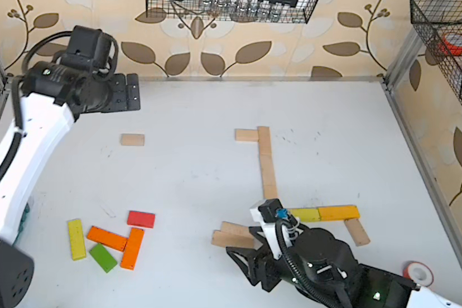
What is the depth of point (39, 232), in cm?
93.9
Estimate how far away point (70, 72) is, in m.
0.544
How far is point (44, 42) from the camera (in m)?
0.724
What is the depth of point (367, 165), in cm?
104.4
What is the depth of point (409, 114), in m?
1.200
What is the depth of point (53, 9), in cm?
108.6
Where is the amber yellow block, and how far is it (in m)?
(331, 212), 0.937 m
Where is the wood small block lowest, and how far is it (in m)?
(355, 228), 0.925 m
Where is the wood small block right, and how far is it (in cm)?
(242, 135), 108.9 cm
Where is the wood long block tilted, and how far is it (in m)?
(265, 147), 1.072 m
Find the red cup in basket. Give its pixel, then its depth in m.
(453, 43), 0.822 m
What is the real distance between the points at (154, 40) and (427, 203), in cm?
80.1
